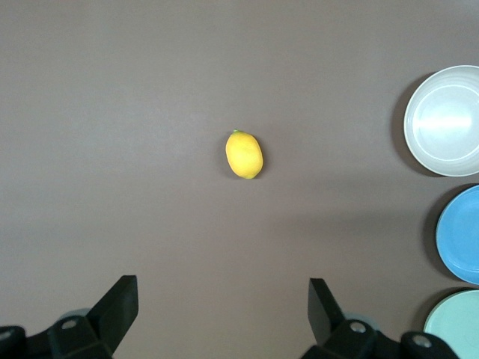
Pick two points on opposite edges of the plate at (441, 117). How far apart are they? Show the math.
Real size: about 18.6 cm
Edge pixels: (441, 70), (441, 174)
Size in the image = 174 - 70 = 104 px
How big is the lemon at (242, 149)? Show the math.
Real size: about 8.8 cm
Edge pixels: (238, 130), (250, 178)
Size in the image = sqrt((250 - 238)^2 + (178 - 130)^2) = 49 px
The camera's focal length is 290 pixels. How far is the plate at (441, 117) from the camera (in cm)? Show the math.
Distance from the camera = focal length * real size / size in the image = 290 * 18.6 / 104 = 51.9 cm
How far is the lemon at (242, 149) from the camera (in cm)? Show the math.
Distance from the camera = focal length * real size / size in the image = 290 * 8.8 / 49 = 52.1 cm
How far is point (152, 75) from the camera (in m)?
0.552
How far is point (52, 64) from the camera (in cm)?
55.7
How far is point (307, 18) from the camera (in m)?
0.530
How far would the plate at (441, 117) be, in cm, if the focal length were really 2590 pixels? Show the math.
Distance from the camera = focal length * real size / size in the image = 2590 * 18.6 / 104 = 463.2 cm
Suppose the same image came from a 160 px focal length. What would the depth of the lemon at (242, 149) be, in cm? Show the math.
Distance from the camera = focal length * real size / size in the image = 160 * 8.8 / 49 = 28.7 cm
